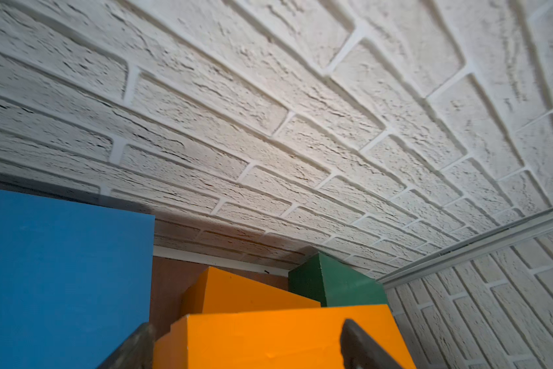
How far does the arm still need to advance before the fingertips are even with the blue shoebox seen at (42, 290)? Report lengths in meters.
0.104 metres
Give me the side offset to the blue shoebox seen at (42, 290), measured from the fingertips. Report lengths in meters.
Left by 0.218 metres
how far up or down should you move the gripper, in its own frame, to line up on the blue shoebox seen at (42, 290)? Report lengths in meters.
Down by 0.094 metres
